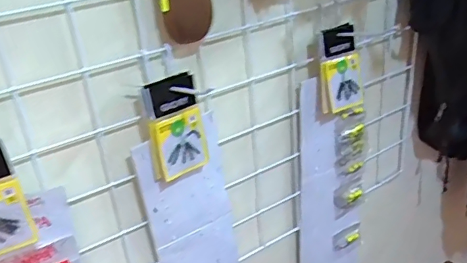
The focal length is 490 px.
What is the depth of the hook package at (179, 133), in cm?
46.8
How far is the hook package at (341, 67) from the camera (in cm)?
56.9
